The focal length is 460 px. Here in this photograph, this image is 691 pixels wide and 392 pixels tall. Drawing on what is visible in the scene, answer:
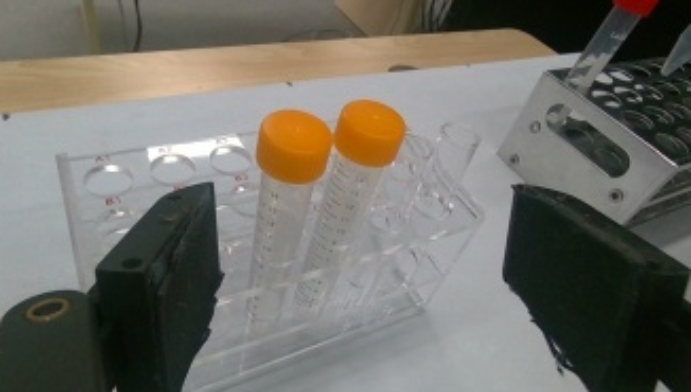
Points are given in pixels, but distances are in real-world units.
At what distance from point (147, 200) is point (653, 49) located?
1209 millimetres

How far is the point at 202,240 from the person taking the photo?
0.085 meters

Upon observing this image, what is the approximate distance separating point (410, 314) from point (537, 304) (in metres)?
0.154

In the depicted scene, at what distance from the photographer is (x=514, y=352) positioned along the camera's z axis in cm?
23.9

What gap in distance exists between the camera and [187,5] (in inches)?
79.02

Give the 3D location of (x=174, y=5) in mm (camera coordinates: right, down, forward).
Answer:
(-748, -834, 1980)

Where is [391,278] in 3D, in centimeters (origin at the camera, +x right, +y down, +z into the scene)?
(2.1, 3.8, 21.4)

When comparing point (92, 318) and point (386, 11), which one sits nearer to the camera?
point (92, 318)

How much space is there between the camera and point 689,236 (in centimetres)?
34.9

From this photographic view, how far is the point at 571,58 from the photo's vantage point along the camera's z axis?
548 mm

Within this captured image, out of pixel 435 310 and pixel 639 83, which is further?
pixel 639 83

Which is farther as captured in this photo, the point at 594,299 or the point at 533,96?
the point at 533,96

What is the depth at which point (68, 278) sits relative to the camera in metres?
0.209

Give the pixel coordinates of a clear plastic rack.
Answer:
(113, 181)

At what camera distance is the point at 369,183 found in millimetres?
147

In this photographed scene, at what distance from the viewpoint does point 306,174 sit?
0.127 metres

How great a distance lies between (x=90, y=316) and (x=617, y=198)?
311 mm

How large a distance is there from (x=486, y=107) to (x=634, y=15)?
146 millimetres
